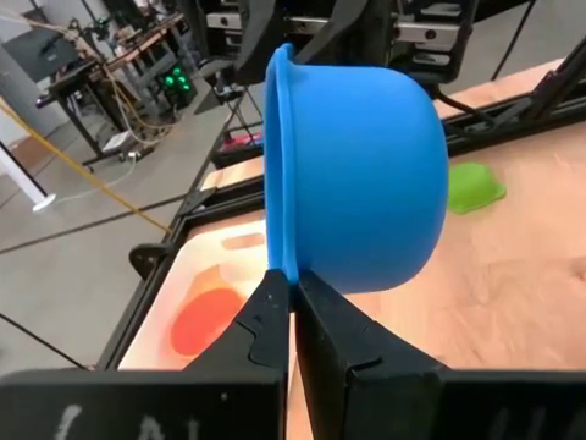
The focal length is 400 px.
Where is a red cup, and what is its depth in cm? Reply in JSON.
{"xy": [205, 317], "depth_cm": 39.7}
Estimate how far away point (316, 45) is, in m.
0.22
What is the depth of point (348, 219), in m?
0.11
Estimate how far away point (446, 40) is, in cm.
22.6
